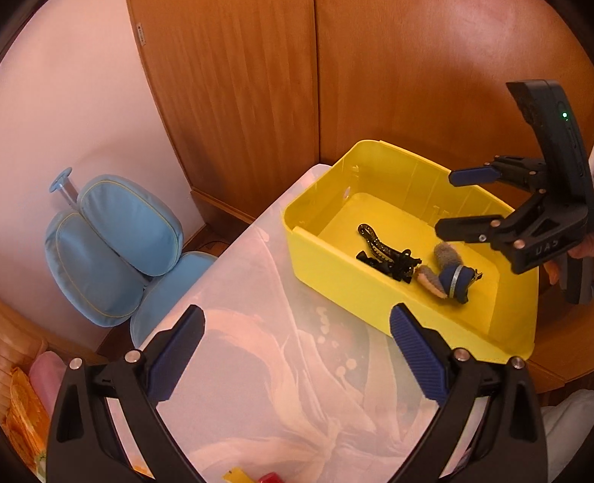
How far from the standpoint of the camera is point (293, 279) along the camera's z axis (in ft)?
1.117

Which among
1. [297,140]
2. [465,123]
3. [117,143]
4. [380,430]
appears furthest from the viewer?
[117,143]

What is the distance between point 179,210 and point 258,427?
112.1 centimetres

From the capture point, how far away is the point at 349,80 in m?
0.351

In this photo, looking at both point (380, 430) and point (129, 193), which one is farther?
point (129, 193)

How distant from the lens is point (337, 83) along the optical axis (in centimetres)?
36.9

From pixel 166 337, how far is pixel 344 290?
0.214m

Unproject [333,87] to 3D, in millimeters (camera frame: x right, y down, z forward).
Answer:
(72, -302, 378)

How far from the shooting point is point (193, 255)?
0.751m

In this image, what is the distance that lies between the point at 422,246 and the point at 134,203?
2.311 feet

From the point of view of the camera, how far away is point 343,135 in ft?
1.495

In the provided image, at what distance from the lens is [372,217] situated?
394 mm

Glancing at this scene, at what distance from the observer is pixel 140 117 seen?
26.67 inches

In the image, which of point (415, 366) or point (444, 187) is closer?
point (415, 366)

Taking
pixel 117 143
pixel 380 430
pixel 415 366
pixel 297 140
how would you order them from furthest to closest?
1. pixel 117 143
2. pixel 297 140
3. pixel 380 430
4. pixel 415 366

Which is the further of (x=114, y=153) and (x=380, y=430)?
(x=114, y=153)

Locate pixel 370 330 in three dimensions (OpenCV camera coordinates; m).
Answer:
(0.098, 0.119, 0.285)

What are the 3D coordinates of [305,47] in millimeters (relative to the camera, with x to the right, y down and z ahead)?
(16, -352, 312)

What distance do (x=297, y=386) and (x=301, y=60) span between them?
0.527 m

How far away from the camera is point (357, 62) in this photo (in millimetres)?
313

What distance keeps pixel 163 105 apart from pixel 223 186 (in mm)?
440

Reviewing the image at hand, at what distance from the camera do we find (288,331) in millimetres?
294

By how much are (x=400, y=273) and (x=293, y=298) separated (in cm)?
15.9
